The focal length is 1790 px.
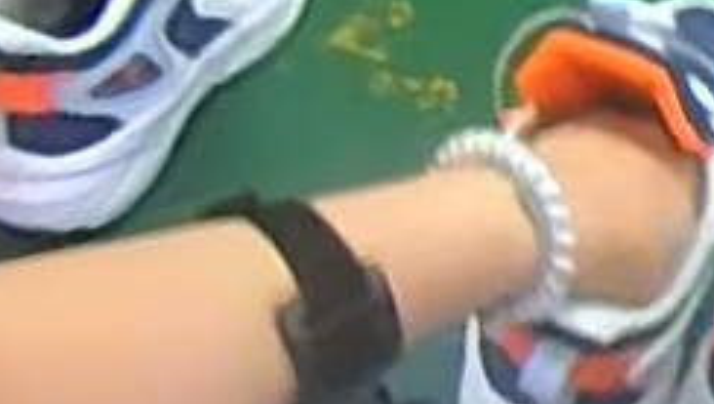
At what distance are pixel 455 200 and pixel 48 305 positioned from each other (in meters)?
0.13

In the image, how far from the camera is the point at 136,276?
0.48 meters

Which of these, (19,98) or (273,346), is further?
(19,98)

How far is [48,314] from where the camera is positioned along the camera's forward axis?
0.47 metres

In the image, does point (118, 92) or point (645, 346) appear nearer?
point (645, 346)

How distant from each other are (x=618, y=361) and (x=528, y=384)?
1.54 inches

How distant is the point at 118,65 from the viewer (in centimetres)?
67.4

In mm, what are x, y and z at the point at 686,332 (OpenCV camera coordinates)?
(115, 46, 622)

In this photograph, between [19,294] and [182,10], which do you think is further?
[182,10]

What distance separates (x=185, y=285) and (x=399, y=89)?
291 millimetres

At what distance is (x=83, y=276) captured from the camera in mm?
479

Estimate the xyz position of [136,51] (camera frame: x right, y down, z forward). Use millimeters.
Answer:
(-83, -57, 682)

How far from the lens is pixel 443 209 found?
0.53m

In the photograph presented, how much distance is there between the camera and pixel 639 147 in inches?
24.30

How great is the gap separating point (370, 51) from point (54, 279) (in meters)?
0.32

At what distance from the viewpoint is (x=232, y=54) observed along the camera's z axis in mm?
749

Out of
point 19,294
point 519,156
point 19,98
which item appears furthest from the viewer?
point 19,98

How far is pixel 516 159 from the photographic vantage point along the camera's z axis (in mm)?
544

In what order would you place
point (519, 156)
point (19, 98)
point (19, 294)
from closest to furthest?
point (19, 294) < point (519, 156) < point (19, 98)

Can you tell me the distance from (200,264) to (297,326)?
1.25 inches

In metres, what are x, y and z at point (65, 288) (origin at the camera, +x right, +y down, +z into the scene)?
(-0.075, 0.022, 0.477)

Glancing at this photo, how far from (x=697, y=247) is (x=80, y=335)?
0.735ft

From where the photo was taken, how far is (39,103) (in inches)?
26.18
